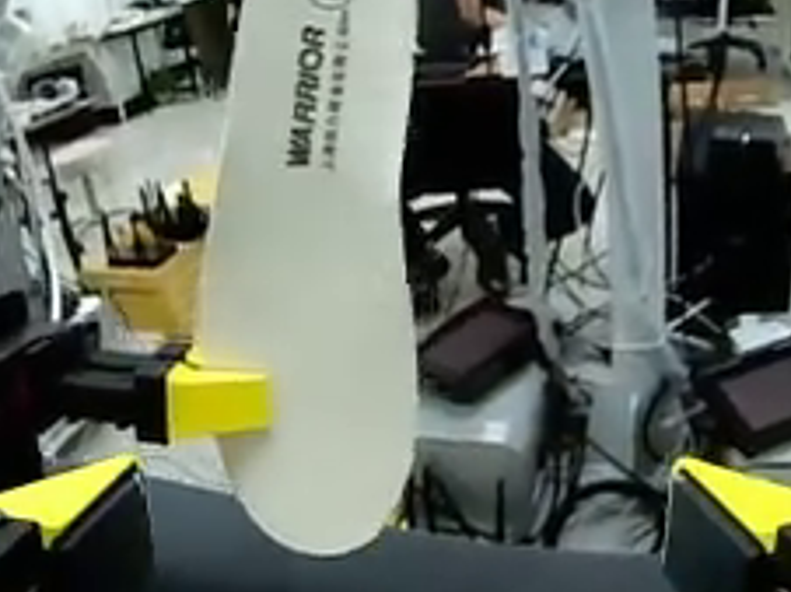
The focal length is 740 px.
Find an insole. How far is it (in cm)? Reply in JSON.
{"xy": [309, 306], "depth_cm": 27.0}
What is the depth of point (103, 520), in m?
0.090
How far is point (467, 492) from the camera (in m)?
1.146
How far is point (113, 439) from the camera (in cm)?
177.6
